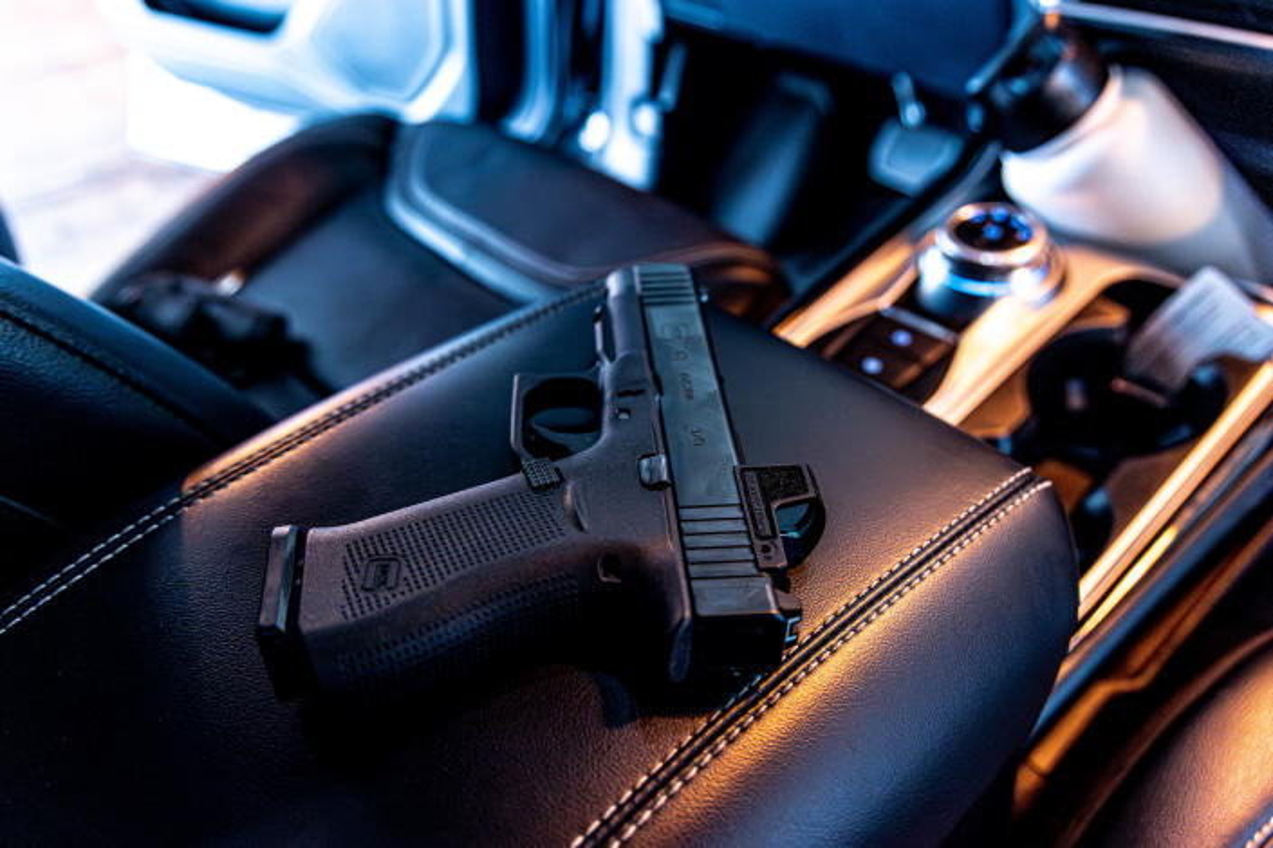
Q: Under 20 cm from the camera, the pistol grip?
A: No
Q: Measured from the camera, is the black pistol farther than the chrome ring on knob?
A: No
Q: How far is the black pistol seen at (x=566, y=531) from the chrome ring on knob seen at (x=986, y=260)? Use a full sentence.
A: The distance from the black pistol seen at (x=566, y=531) to the chrome ring on knob seen at (x=986, y=260) is 27.3 cm.
